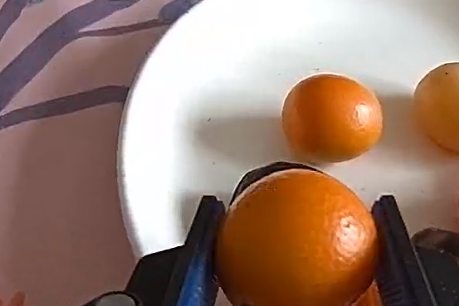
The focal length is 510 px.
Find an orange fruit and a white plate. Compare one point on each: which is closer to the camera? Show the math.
Orange fruit: pixel (295, 250), depth ≈ 9.7 cm
White plate: pixel (208, 92), depth ≈ 21.3 cm
Compare the depths: 9.7 < 21.3
Closer to the camera: orange fruit
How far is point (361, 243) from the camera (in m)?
0.10
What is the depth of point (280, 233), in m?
0.10
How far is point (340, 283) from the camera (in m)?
0.10
